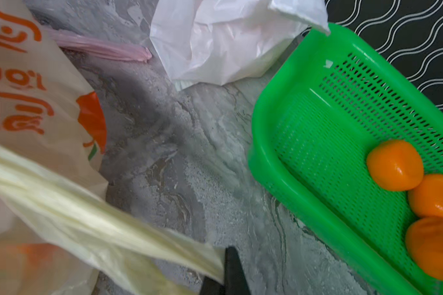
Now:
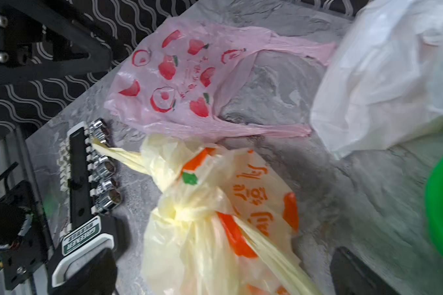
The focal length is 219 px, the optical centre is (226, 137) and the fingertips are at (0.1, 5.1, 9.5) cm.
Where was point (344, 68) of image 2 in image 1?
out of view
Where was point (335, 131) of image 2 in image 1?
[178, 59]
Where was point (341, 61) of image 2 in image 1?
out of view
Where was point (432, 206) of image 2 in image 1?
[255, 128]
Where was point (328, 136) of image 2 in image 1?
[170, 62]
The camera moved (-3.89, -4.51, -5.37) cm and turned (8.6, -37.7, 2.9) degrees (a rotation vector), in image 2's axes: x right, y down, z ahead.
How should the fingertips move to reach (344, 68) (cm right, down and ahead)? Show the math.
Same point in image 1: out of view, so can't triangulate
Estimated depth ≈ 26.2 cm
Right of the camera ≈ 14.3 cm
Down from the camera ≈ -7.8 cm
Offset = (right, down, depth) - fingertips = (14.3, -7.8, 26.2) - (0.1, 5.1, 9.5) = (14.2, -12.9, 16.7) cm
If I closed now, would that point be between the fingertips? no
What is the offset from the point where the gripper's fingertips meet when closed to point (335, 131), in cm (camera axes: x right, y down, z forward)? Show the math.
Same point in image 1: (178, 59)
Lens distortion: small, but non-square pixels can throw off triangulation
Estimated depth ≈ 30.5 cm
Right of the camera = (x - centre x) × depth / focal length = (335 - 226) × 30.5 / 219 = 15.2 cm
Down from the camera = (y - centre y) × depth / focal length = (131 - 137) × 30.5 / 219 = -0.8 cm
Offset = (right, down, depth) - fingertips = (15.2, -0.8, 30.5) - (0.1, 5.1, 9.5) = (15.1, -5.9, 21.0) cm
If I closed now, would that point be between the fingertips? no
